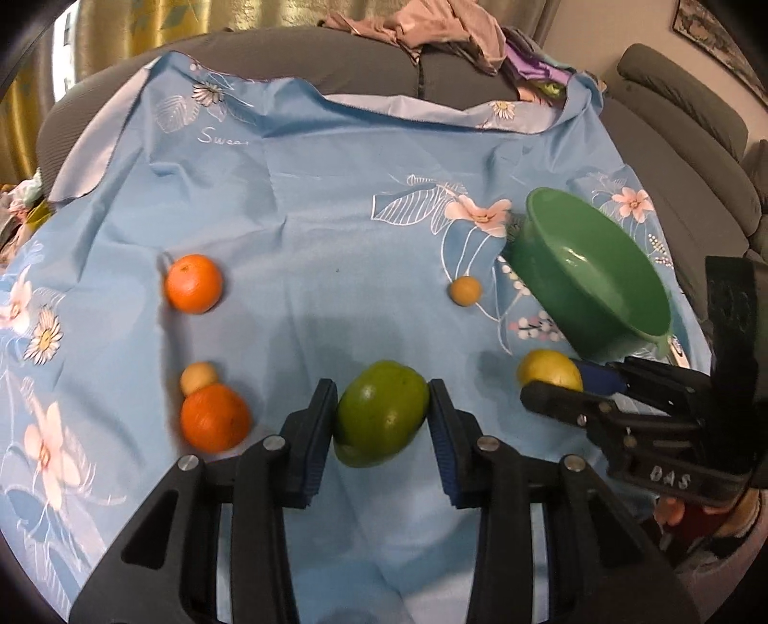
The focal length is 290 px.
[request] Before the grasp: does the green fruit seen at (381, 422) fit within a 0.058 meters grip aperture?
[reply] Yep
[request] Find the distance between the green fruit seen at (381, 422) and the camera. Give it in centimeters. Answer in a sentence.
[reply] Seen from the camera, the green fruit seen at (381, 422) lies at a depth of 9.4 centimeters.
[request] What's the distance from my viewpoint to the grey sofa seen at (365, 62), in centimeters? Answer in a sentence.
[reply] From where the picture was taken, the grey sofa seen at (365, 62) is about 38.7 centimeters away.
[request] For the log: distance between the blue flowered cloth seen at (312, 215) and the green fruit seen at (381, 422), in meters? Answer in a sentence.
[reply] The estimated distance from the green fruit seen at (381, 422) to the blue flowered cloth seen at (312, 215) is 0.201 meters.
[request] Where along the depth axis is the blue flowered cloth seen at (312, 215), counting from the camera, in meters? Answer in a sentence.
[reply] The camera is separated from the blue flowered cloth seen at (312, 215) by 0.242 meters.
